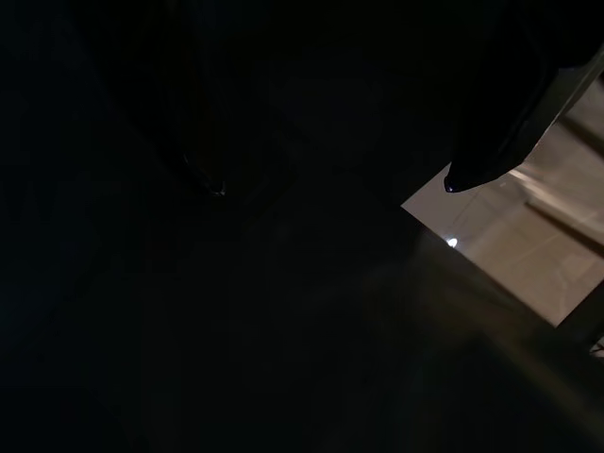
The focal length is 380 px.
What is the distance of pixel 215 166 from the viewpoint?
4.03 inches
